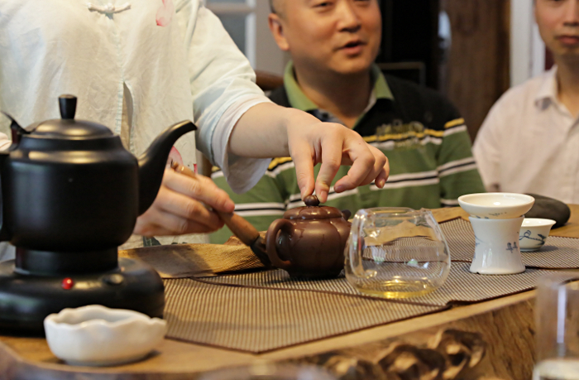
Q1. Let me know the length of the teapot lid at column 69, row 124. Measure in centimetres. No need to be exact. Say it as you would aloud.
A1. seven centimetres

Q2. Let me know the length of the white cup stand. Measure in centimetres. No need to be exact. Say it as you would aloud.
A2. nine centimetres

Q3. Let me know the length of the white lotus-shaped dish at column 102, row 335. Measure in centimetres. No need to be exact. Say it as you would aloud.
A3. ten centimetres

Q4. I'm curious how wide the glass on table at column 396, row 252 is. Measure in centimetres. No need to be exact. Say it as you would aloud.
A4. eleven centimetres

Q5. How far back from the lens is the glass on table at column 396, row 252 in centimetres? No need to be exact. Say it as you would aloud.
A5. one hundred six centimetres

Q6. Of the two, the teapot lid at column 69, row 124 and the white cup stand, which is closest to the camera?
A6. the teapot lid

Q7. Work out how far the white lotus-shaped dish at column 102, row 335 is from the camera's viewpoint. Measure in centimetres. No need to be exact. Say it as you would aloud.
A7. eighty-three centimetres

